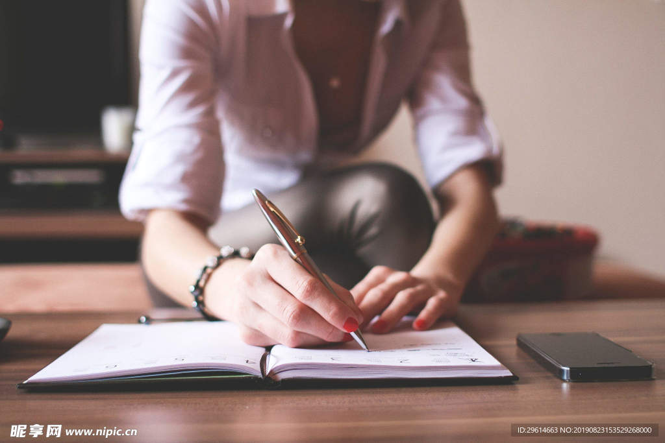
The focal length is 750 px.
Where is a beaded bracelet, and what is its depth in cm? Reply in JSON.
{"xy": [208, 272], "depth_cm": 56.3}
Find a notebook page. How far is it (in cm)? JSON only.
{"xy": [154, 351], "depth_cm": 47.1}
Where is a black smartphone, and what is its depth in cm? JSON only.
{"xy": [585, 357], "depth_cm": 45.8}
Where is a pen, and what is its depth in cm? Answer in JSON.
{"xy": [295, 246], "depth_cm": 47.0}
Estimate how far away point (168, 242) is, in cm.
62.2
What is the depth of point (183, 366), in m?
0.431
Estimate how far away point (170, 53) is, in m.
0.695
